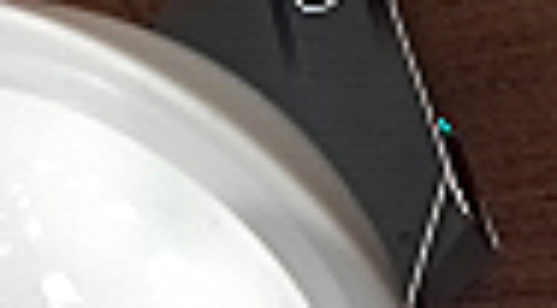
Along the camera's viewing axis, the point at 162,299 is 15.5 cm out.
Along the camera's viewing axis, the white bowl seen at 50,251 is 15.6 cm out.
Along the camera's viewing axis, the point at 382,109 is 48.8 cm out.
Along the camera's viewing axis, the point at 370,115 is 49.0 cm out.
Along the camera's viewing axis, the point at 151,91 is 11.0 cm out.
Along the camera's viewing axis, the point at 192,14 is 58.2 cm out.
